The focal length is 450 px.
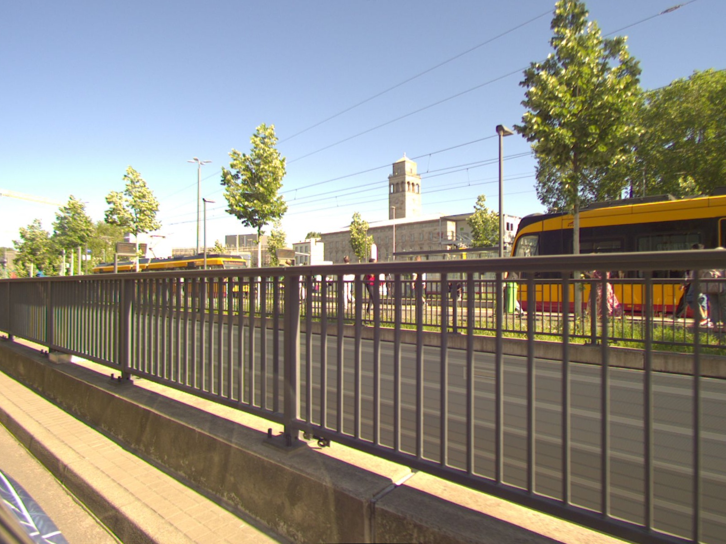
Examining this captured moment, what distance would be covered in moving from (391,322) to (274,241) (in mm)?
30226

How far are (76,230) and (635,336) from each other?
30.7 m

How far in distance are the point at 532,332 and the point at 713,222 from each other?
6.91 metres

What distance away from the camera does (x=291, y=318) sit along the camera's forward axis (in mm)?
11838

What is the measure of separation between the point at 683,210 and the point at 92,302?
12.8 m

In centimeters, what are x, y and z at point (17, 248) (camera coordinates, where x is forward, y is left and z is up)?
(3452, 2589, 172)

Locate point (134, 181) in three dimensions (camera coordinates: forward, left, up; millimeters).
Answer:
(21858, 10873, 4190)

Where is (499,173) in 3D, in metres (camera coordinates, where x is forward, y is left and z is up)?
(10.69, -3.25, 2.27)

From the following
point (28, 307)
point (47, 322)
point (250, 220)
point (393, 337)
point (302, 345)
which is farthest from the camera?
point (250, 220)

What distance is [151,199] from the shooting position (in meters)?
22.0

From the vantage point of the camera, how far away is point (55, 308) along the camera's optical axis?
18.9 feet

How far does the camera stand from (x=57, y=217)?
28676 millimetres

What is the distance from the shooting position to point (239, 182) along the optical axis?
1517cm

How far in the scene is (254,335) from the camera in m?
12.5

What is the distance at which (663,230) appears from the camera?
37.7 feet

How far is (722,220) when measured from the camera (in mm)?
10704

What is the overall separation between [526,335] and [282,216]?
364 inches

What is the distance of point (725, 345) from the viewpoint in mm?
6652

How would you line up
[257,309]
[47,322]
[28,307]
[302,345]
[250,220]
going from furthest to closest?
[250,220] > [257,309] > [302,345] > [28,307] > [47,322]

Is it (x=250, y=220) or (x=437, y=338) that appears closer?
(x=437, y=338)

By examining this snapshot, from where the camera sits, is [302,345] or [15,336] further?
[302,345]

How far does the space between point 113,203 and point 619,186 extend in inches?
1616

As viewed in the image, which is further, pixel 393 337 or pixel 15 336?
pixel 393 337
